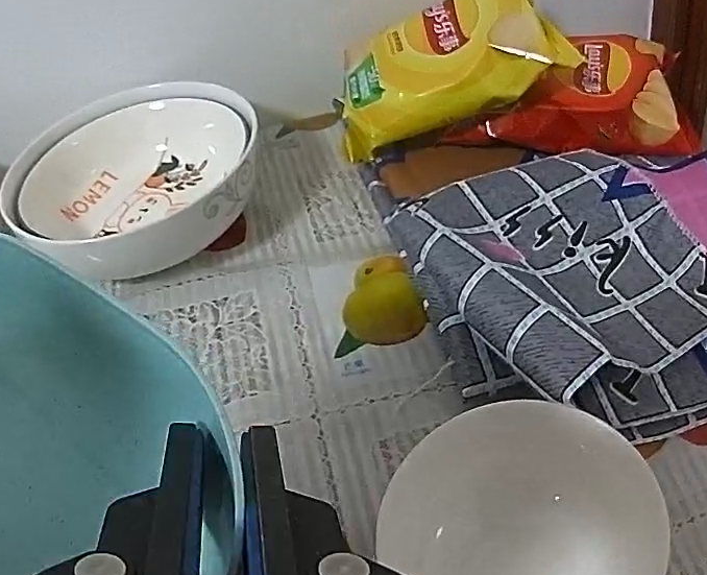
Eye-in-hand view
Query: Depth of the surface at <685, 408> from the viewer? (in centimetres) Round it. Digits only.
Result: 31
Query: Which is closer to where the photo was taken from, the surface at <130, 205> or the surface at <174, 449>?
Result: surface at <174, 449>
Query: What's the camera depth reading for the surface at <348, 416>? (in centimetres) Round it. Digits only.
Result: 34
